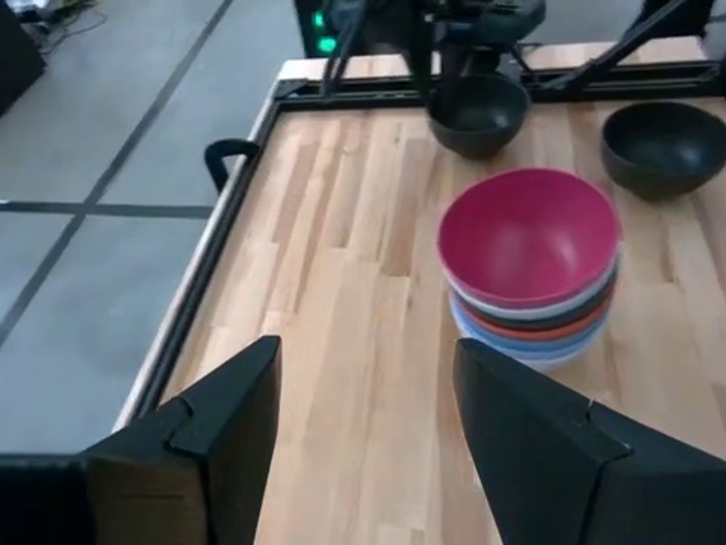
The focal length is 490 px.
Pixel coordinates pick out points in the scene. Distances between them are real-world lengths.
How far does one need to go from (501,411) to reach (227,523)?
0.157 feet

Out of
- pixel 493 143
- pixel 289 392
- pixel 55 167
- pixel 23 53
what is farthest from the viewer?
pixel 23 53

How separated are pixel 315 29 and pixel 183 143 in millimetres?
867

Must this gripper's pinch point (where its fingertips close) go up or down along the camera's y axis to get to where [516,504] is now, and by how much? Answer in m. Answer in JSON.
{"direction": "down", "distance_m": 0.018}

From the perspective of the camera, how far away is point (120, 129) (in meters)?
2.65

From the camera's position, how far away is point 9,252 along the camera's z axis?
2.12 m

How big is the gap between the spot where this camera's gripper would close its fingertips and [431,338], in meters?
0.48

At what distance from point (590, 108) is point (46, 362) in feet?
6.07

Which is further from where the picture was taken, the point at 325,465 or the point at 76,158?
the point at 76,158

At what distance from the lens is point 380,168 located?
0.79 m

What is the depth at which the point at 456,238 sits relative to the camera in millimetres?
482

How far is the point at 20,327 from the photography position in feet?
5.96

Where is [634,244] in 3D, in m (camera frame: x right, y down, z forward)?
(0.340, -0.035, 0.635)

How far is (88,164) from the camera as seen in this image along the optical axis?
8.126 feet

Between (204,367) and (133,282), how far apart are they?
4.865 feet

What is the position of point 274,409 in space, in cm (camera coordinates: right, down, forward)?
(-1.8, 2.7, 9.6)

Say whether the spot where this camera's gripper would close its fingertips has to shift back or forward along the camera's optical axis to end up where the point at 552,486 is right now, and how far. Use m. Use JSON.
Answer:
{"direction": "back", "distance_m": 0.038}

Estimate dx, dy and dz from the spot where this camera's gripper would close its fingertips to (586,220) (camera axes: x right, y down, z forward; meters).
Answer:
(0.192, -0.066, 0.332)

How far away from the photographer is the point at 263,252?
702 millimetres

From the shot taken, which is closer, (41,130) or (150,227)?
(150,227)

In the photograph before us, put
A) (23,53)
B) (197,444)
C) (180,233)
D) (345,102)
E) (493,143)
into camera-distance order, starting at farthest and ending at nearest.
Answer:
(23,53)
(180,233)
(345,102)
(493,143)
(197,444)

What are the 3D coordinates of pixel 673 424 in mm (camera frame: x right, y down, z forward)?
(302, 148, 492)

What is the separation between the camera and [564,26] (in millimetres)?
2664

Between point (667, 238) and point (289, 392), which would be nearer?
point (289, 392)

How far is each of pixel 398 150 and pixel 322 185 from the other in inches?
5.51

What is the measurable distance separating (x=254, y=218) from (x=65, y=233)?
6.018ft

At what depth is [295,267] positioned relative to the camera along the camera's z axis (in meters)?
0.68
